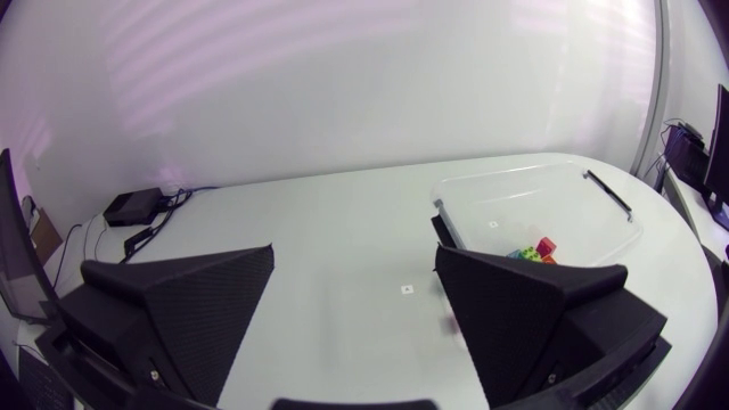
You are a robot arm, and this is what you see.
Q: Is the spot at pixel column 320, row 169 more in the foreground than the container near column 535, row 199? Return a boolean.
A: false
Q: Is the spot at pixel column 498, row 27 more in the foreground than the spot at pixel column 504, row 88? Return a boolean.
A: true
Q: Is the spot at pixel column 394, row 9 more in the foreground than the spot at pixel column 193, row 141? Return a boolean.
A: true
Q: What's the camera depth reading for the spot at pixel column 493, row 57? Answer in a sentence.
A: The depth is 543 millimetres.
